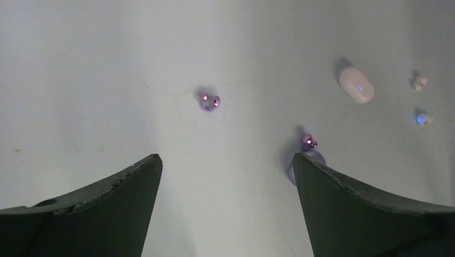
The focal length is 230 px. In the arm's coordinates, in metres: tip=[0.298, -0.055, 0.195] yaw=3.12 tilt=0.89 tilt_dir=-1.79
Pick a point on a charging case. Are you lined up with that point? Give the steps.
Charging case: pixel (356, 85)
Going straight down, the gripper lands at: (198, 141)
Gap right in the picture ≈ 0.250 m
Gap up in the picture ≈ 0.086 m
Picture right, in the arm's axes = (cos(yaw), sin(yaw)) = (cos(3.12), sin(3.12)) = (-1.000, 0.022)
Picture up, in the arm's axes = (-sin(yaw), cos(yaw)) = (-0.022, -1.000)
Move = gap right · picture right + gap up · picture up = 0.250 · (-1.000, 0.022) + 0.086 · (-0.022, -1.000) = (-0.252, -0.080) m
Target = tip + move = (0.298, -0.055) + (-0.252, -0.080) = (0.046, -0.135) m
Distance to move = √((-0.252)² + (-0.080)²) = 0.264 m
Lined up (within 0.02 m)? 0.264 ≥ 0.02, so no
